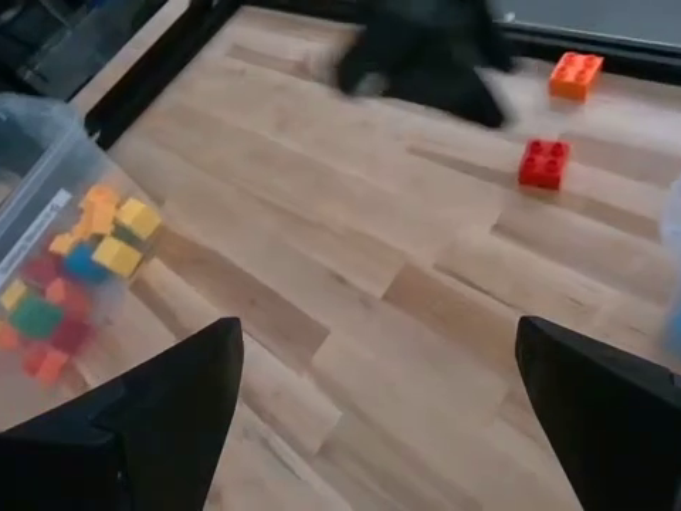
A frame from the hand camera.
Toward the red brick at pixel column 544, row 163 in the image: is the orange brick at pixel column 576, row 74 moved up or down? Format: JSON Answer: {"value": "down"}
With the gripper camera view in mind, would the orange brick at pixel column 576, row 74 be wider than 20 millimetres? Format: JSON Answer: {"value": true}
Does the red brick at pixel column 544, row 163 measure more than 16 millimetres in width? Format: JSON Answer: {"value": true}
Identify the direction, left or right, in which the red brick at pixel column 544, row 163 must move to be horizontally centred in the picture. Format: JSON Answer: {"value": "left"}
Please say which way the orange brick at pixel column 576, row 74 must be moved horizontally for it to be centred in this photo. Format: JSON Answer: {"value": "left"}
